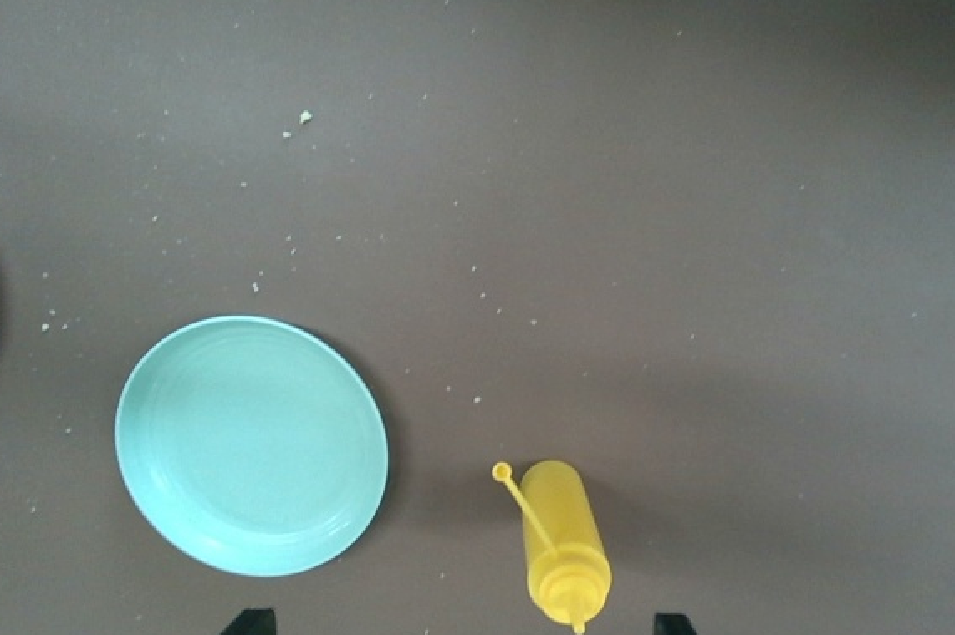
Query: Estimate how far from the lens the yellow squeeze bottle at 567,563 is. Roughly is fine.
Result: 353 mm
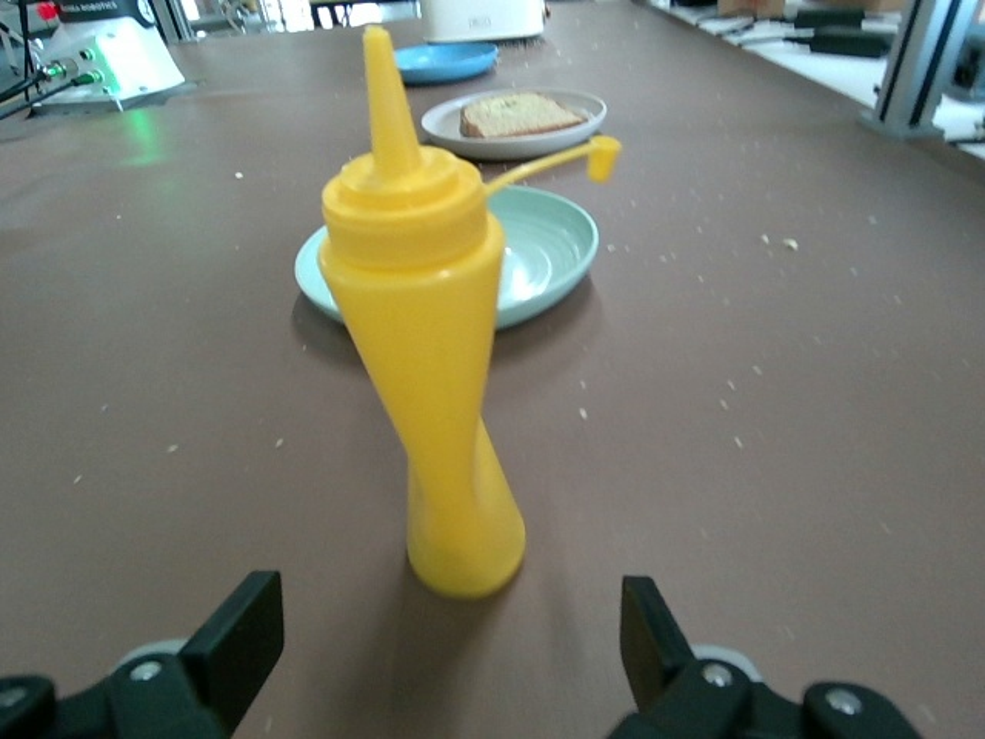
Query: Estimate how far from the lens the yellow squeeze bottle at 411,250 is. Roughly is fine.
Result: 128 mm
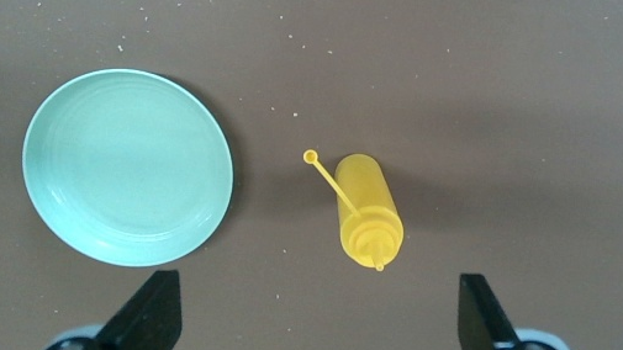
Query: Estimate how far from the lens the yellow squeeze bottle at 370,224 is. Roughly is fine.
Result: 343 mm
